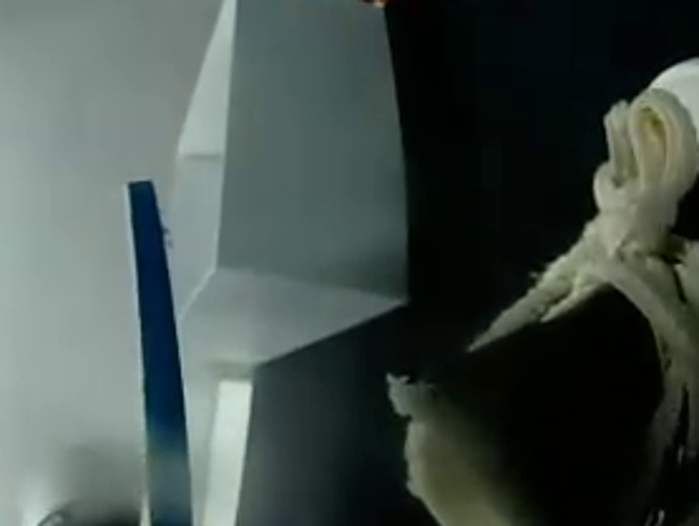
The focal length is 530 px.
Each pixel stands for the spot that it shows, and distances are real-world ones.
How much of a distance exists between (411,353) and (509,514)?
273 millimetres

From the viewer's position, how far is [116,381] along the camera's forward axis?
1.38 m

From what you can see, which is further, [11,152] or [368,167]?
[11,152]

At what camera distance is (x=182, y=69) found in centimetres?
172.0

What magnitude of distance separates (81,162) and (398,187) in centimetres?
139.9

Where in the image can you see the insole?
(157, 366)

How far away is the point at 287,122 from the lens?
1.246 ft

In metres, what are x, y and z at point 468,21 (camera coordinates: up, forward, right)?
(0.173, 0.349, 0.095)

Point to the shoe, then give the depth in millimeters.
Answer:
[629,469], 99 millimeters

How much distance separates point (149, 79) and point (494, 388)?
5.968 feet

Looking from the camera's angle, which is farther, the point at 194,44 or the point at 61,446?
the point at 194,44

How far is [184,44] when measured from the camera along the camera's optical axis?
5.745ft

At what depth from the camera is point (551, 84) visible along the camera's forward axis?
27.1 cm

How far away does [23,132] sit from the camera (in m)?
1.44

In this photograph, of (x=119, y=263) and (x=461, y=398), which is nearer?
(x=461, y=398)

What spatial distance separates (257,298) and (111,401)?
47.02 inches

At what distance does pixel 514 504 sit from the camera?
91 millimetres

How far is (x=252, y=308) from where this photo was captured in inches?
16.24

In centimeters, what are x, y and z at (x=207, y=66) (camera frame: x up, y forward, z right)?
(22.6, 56.0, -14.3)
